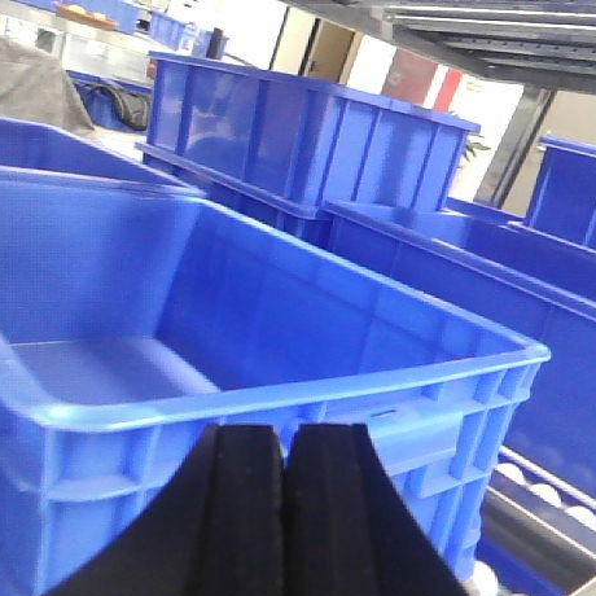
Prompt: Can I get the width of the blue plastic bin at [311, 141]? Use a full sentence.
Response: The span of the blue plastic bin at [311, 141] from edge to edge is 15 centimeters.

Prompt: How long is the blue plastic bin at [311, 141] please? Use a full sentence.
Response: The object referred to as the blue plastic bin at [311, 141] is roughly 48 centimeters long.

